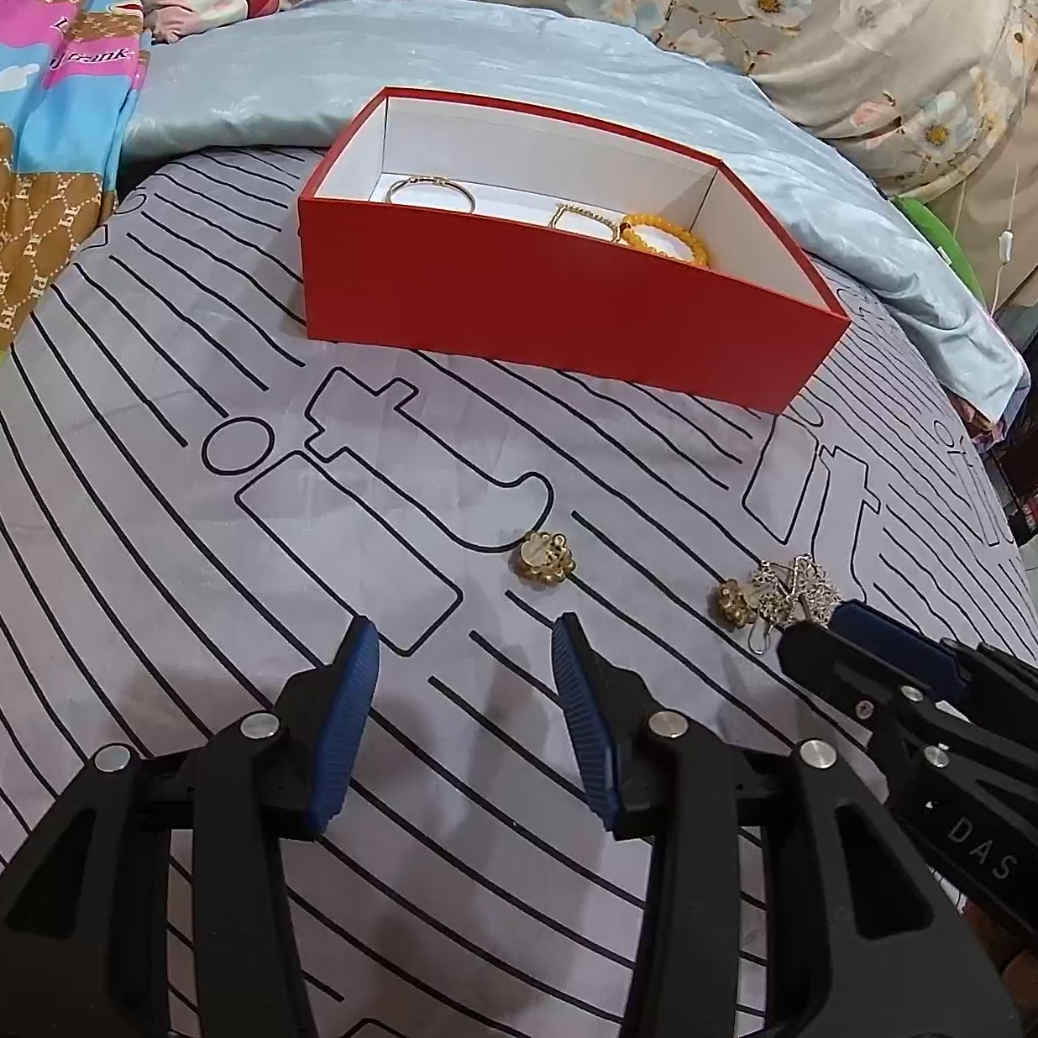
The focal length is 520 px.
Comparing the gold flower earring at (x=545, y=560) with the light blue quilt at (x=462, y=55), the object at greater depth is the light blue quilt.
The breadth of the gold flower earring at (x=545, y=560) is about 0.8 in.
The z-distance from the camera to the red box at (x=545, y=324) is 7.5 in.
